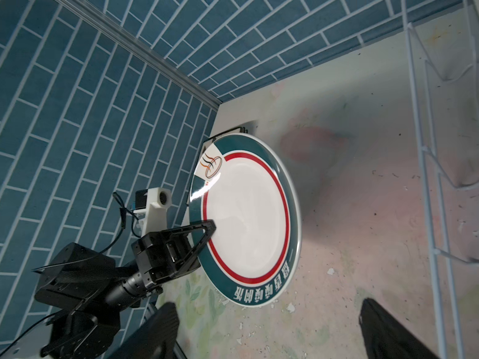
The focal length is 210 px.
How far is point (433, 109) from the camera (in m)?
0.297
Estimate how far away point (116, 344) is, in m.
0.667
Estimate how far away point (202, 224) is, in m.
0.310
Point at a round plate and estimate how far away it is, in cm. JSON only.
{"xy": [243, 194], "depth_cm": 27.9}
